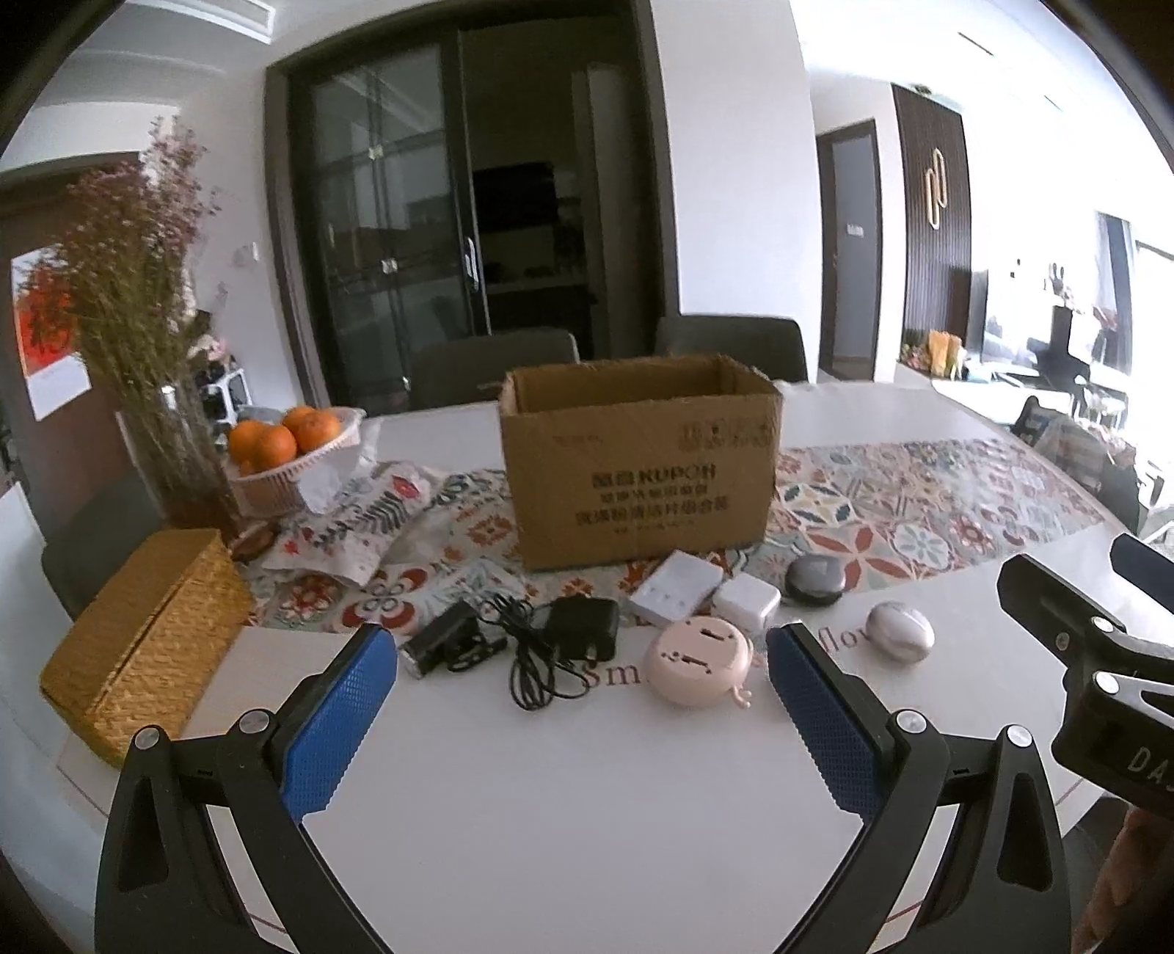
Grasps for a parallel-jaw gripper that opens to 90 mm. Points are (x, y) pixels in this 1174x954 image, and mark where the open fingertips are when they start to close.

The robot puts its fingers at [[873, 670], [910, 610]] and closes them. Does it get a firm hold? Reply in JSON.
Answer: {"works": true}

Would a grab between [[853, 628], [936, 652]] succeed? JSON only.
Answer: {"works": true}

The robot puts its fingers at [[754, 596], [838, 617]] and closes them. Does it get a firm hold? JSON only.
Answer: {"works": false, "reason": "slips"}

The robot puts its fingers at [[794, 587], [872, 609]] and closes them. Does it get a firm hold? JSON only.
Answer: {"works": false, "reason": "finger_hits_object"}

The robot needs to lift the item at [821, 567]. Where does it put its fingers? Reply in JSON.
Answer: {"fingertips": [[773, 578], [851, 601]]}

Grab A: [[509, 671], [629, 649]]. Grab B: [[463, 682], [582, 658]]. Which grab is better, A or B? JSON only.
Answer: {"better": "A", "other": "finger_hits_object"}

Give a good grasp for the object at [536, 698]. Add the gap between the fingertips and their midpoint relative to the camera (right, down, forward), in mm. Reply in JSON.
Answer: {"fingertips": [[510, 655], [628, 636]], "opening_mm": 90, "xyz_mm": [-9, 110, 325]}

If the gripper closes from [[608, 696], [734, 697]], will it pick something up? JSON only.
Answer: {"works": false, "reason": "finger_hits_object"}

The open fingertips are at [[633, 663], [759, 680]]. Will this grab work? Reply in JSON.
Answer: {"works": true}

